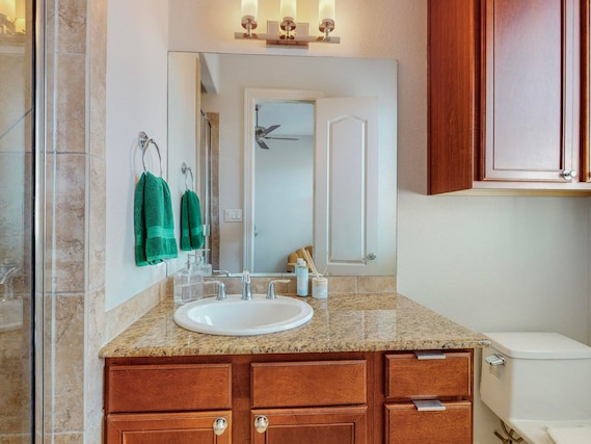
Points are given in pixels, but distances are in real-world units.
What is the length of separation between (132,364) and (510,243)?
1.74 meters

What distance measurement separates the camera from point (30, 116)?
0.84 meters

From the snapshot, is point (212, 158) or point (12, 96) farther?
point (212, 158)

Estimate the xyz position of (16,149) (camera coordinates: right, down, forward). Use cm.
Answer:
(-76, -20, 85)

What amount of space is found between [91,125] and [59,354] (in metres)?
0.61

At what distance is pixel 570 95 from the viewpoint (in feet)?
4.19

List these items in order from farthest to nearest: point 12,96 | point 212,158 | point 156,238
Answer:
point 212,158 → point 156,238 → point 12,96

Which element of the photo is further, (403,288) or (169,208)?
(403,288)

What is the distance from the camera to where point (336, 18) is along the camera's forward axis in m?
1.59

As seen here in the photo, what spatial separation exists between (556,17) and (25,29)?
70.4 inches

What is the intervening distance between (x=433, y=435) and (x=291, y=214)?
98 cm

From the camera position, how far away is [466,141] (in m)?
1.28

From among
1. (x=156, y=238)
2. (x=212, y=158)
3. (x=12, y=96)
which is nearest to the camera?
(x=12, y=96)

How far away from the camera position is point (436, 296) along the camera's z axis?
1634 mm

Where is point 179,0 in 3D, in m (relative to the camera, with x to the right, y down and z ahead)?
(-0.55, -1.05, 1.51)

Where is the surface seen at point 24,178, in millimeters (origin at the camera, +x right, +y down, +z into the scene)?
(-733, -118, 846)

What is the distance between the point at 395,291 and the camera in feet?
5.24

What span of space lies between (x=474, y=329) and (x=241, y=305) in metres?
1.18

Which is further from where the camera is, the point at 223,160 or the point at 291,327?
the point at 223,160

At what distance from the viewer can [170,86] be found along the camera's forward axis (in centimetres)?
151

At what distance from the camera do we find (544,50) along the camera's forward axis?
1267mm

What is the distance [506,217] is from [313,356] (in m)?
1.28

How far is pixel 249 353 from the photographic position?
91 cm
